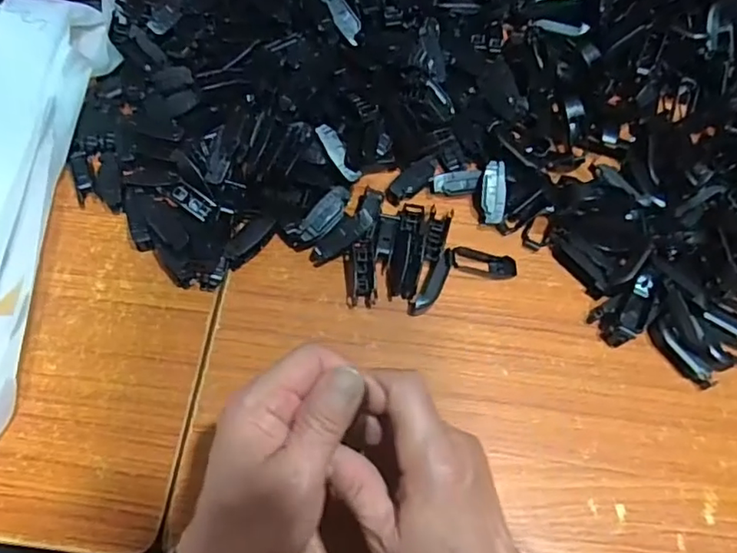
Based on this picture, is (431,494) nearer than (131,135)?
Yes

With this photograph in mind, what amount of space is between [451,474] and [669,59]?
1.449 feet

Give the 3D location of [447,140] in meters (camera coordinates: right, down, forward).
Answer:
(0.064, -0.110, 0.465)

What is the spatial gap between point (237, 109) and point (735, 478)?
1.380ft

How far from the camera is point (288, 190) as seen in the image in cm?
41.2

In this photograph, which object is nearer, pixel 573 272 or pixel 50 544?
pixel 50 544

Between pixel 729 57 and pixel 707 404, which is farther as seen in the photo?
pixel 729 57

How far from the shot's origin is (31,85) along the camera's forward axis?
0.424m

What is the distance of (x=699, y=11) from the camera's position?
20.48 inches

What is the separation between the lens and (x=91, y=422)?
36.0cm

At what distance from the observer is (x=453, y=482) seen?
0.263 m

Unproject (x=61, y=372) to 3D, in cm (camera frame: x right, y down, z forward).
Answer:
(-20.6, 6.4, 37.3)

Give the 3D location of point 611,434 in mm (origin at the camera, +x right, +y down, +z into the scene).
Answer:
(161, 105, 387)

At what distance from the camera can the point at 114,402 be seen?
0.369m

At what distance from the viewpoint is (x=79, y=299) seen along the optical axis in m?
0.398

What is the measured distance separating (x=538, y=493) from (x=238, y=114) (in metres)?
0.331

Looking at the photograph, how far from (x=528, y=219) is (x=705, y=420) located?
0.184m

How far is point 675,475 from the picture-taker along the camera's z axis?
378 mm

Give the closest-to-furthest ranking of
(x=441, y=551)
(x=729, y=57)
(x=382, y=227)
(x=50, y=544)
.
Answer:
(x=441, y=551) < (x=50, y=544) < (x=382, y=227) < (x=729, y=57)

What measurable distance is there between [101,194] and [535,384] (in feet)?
1.146

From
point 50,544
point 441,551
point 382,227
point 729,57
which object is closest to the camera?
point 441,551

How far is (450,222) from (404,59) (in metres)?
0.133

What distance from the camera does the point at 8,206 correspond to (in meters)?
0.396
